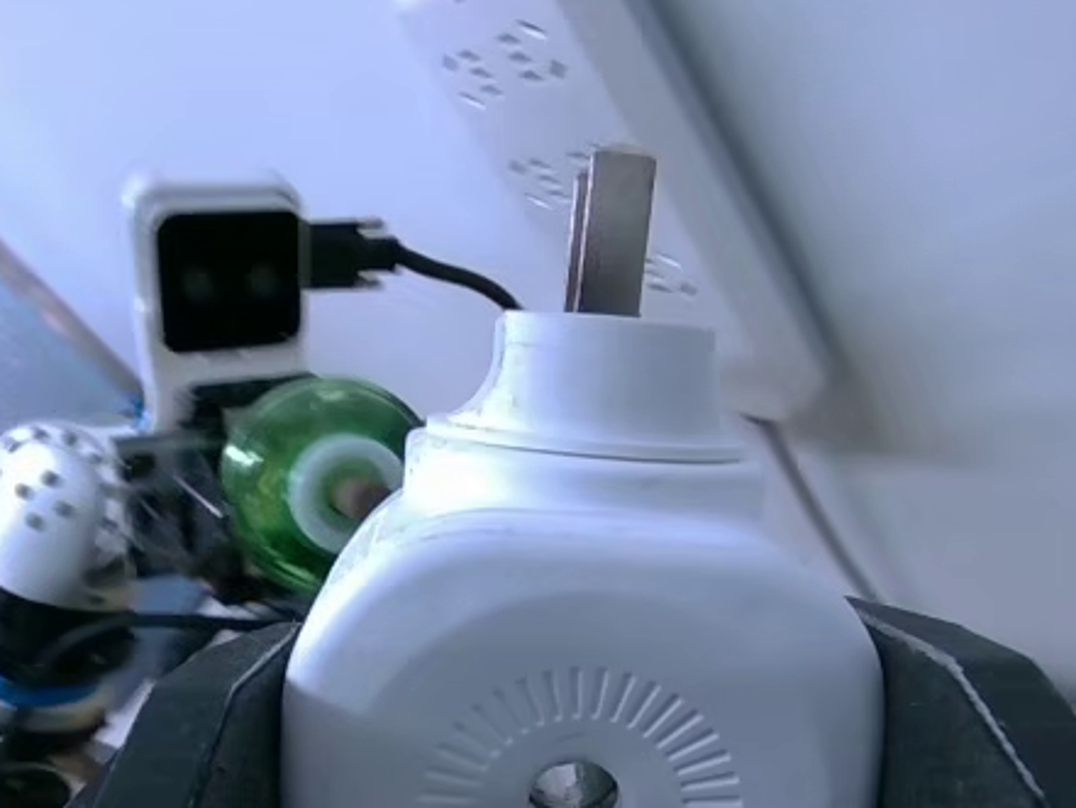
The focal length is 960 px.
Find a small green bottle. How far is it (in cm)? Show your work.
Position in the image: (315, 455)
Edges: (242, 548), (372, 386)
Apparent span = √((372 - 242)² + (548 - 386)²) = 208 px
Actual span ≈ 5.2 cm
Distance from the camera = focal length · actual span / apparent span = 960 · 5.2 / 208 = 24.0 cm
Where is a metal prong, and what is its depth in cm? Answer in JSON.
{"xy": [613, 206], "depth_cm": 9.6}
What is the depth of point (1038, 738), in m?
0.068
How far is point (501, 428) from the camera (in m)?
0.091
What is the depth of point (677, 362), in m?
0.088
